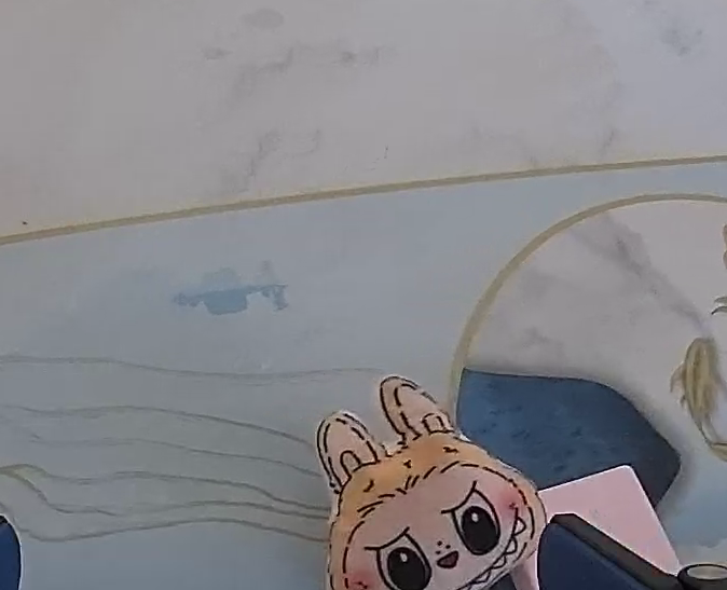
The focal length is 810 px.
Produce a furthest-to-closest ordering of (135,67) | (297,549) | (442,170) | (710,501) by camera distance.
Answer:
(135,67)
(442,170)
(710,501)
(297,549)

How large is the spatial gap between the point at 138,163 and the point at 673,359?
20.5 centimetres

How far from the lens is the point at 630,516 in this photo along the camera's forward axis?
0.666ft

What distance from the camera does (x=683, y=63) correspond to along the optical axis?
1.287 ft

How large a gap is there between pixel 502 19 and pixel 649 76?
0.080m

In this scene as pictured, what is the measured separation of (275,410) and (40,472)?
69 mm

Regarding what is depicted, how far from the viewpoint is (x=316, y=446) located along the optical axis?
0.200m

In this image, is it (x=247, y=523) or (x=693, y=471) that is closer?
(x=247, y=523)

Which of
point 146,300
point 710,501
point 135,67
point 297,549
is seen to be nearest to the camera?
point 297,549

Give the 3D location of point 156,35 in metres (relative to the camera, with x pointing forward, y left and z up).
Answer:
(0.358, 0.095, 0.123)

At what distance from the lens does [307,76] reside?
34.2cm

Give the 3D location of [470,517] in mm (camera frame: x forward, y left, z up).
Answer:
(180, -25, -50)

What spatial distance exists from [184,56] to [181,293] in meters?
0.143

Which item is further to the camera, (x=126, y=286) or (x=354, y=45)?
(x=354, y=45)

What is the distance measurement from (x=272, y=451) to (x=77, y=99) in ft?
0.612

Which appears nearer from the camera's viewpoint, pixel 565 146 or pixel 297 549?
pixel 297 549

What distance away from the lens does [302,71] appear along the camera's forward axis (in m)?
0.345

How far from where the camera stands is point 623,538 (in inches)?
7.81

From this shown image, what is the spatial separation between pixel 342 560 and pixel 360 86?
220 mm

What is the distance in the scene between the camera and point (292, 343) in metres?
0.244

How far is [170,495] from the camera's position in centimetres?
20.6

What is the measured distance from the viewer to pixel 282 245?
0.893 feet

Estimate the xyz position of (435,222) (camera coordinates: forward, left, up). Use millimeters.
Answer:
(287, -26, 26)
